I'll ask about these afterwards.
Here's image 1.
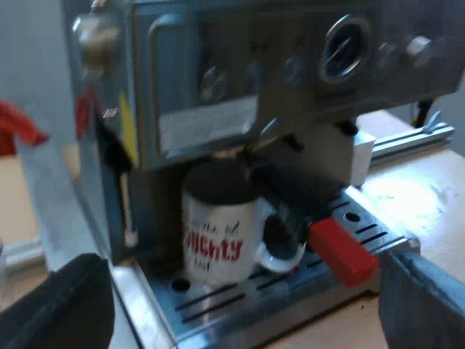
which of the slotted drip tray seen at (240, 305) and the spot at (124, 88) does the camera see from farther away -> slotted drip tray seen at (240, 305)
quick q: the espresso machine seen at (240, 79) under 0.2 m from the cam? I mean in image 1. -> no
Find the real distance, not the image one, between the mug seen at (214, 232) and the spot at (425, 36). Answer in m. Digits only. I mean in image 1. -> 0.233
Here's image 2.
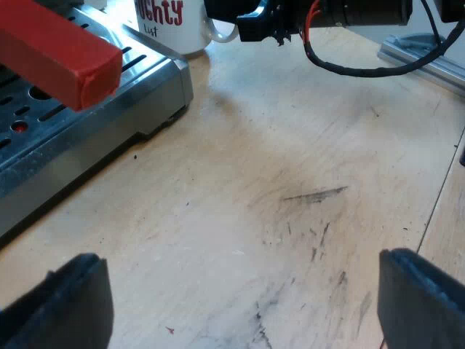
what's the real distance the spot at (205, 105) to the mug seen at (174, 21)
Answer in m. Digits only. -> 0.086
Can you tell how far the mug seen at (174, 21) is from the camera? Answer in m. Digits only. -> 0.437
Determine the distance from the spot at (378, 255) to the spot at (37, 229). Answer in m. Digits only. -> 0.255
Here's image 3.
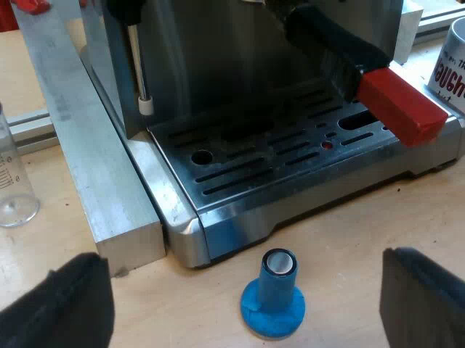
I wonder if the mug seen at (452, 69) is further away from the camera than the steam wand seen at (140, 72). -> yes
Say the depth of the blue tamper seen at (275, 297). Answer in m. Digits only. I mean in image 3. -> 0.308
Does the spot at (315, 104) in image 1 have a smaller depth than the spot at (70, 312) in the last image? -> no
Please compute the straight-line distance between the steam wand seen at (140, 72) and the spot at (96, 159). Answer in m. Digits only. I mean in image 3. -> 0.086
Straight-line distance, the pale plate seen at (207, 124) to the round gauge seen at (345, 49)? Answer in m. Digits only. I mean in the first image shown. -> 0.114
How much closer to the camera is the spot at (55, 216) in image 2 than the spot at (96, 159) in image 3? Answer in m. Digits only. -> 0.069
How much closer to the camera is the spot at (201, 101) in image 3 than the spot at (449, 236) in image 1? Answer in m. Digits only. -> 0.171
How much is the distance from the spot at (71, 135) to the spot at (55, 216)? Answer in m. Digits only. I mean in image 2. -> 0.060
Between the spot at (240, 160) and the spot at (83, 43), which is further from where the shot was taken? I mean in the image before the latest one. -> spot at (240, 160)
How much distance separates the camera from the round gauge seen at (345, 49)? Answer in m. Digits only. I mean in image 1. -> 0.312
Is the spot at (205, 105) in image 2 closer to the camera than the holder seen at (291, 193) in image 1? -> no
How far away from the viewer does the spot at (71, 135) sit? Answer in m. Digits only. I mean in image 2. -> 0.305
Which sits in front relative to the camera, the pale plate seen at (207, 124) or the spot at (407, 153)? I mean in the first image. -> pale plate seen at (207, 124)
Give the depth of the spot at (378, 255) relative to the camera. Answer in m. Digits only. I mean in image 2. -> 0.350
